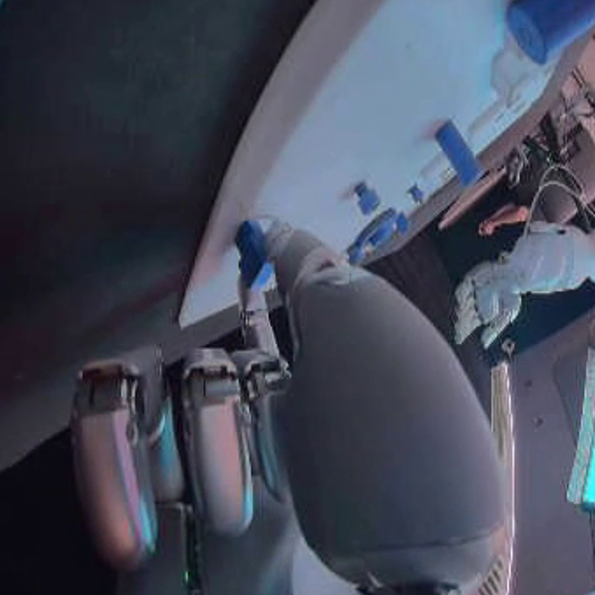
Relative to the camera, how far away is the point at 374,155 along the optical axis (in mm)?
122

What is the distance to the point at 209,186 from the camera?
99 mm

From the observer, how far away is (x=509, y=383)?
1825 mm

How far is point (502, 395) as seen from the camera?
1779 millimetres

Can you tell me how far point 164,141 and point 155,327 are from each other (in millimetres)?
128

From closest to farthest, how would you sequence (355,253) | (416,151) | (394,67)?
(394,67), (416,151), (355,253)

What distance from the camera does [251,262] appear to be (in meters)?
0.123

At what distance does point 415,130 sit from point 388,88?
0.175ft

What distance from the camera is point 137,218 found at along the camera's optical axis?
0.084 metres

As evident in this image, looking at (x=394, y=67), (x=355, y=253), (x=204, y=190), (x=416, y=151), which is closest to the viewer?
(x=394, y=67)

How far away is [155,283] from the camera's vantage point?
0.125 meters

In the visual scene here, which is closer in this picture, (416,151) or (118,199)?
(118,199)

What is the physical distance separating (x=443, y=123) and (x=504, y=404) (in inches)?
103.54

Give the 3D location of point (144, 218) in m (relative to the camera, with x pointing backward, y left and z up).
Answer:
(-0.087, 0.064, 0.027)

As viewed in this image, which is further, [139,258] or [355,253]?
[355,253]

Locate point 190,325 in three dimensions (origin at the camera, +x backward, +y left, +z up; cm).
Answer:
(-20.7, 9.9, -1.9)

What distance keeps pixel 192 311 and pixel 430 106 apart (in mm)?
191

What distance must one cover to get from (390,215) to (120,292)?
27.4cm

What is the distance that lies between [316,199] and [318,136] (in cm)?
4.4

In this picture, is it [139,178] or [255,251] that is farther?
[255,251]

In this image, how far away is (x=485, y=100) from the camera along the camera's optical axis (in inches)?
5.46

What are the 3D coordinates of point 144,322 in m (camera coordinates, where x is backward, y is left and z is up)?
(-0.146, 0.106, -0.011)

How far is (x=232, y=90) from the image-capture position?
0.226 ft
